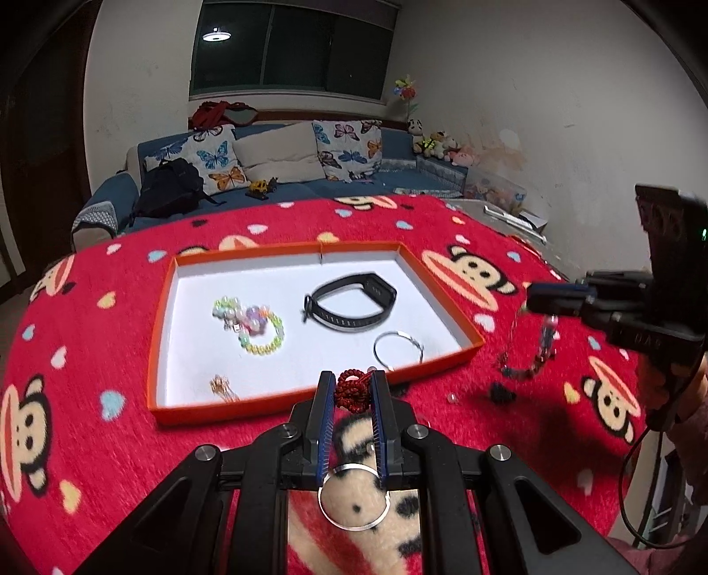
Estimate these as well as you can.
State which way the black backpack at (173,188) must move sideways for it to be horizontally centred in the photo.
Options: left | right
right

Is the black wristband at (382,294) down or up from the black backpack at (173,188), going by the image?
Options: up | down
down

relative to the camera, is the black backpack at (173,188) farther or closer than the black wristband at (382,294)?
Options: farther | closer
farther

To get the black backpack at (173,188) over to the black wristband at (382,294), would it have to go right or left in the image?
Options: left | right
right

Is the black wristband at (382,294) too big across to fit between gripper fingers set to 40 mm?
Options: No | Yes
Yes

